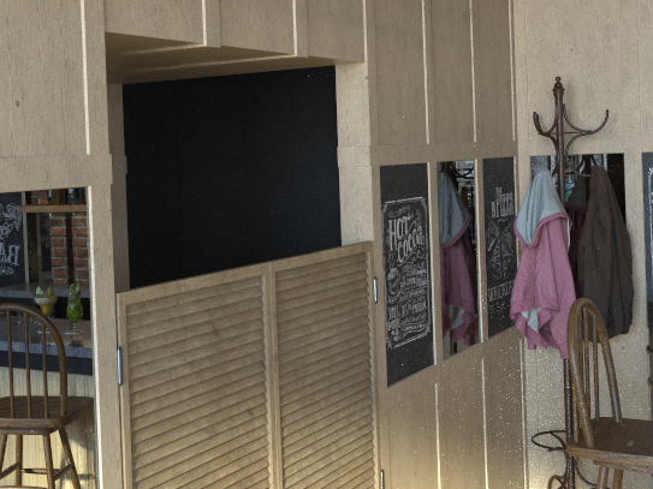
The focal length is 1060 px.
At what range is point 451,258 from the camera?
4.31m

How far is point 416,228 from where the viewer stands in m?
4.00

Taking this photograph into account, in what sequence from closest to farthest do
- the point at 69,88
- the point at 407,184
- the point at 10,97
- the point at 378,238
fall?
the point at 10,97 < the point at 69,88 < the point at 378,238 < the point at 407,184

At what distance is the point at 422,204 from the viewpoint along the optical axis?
13.3 ft

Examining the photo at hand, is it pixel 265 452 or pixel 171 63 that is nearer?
pixel 265 452

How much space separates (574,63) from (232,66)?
1987 mm

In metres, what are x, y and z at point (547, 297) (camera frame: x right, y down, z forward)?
(0.91, 0.21, 4.56)

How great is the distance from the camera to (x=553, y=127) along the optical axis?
467 centimetres

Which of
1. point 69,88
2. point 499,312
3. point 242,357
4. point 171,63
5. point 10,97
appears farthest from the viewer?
point 499,312

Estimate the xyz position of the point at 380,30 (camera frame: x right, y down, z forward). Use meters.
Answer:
(0.19, -0.75, 3.71)

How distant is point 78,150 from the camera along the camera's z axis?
2.30 meters

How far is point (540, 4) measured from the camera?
492 centimetres

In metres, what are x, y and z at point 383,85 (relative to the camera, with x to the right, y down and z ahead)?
(0.19, -0.56, 3.73)

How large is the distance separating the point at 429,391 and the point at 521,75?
5.48 ft

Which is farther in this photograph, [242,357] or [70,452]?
[242,357]

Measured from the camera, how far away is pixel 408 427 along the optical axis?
394cm

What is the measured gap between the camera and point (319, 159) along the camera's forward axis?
4.86m

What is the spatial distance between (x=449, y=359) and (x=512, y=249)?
3.00ft

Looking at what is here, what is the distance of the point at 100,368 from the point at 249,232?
272cm

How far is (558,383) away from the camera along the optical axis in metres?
5.06

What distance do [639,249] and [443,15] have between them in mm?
1421

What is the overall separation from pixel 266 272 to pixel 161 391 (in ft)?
1.82
